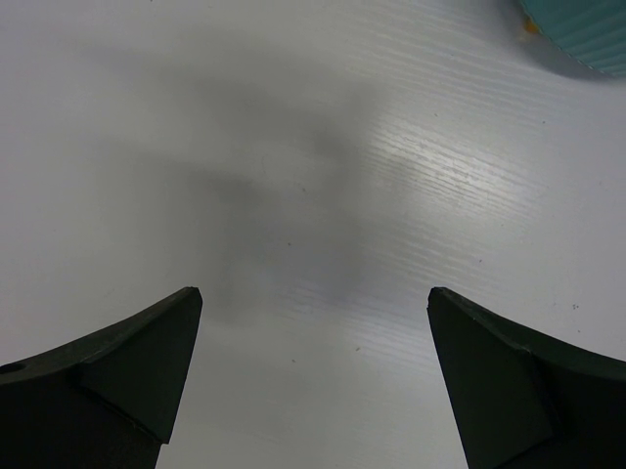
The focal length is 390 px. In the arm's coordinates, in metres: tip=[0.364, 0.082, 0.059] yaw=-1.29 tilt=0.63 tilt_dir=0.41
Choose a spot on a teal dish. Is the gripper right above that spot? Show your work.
Teal dish: pixel (588, 28)
Spot straight below the gripper: (325, 246)
Gap right in the image ≈ 0.103 m
Gap up in the image ≈ 0.100 m
Image right, in the arm's axes = (cos(yaw), sin(yaw)) = (cos(-1.29), sin(-1.29)) = (0.277, -0.961)
Image up, in the arm's axes = (-sin(yaw), cos(yaw)) = (0.961, 0.277)
Move = gap right · image right + gap up · image up = 0.103 · (0.277, -0.961) + 0.100 · (0.961, 0.277) = (0.125, -0.071) m
Target = tip + move = (0.364, 0.082) + (0.125, -0.071) = (0.489, 0.011) m
Length of the move = √(0.125² + (-0.071)²) = 0.144 m
Lined up (within 0.02 m)? 0.144 ≥ 0.02, so no
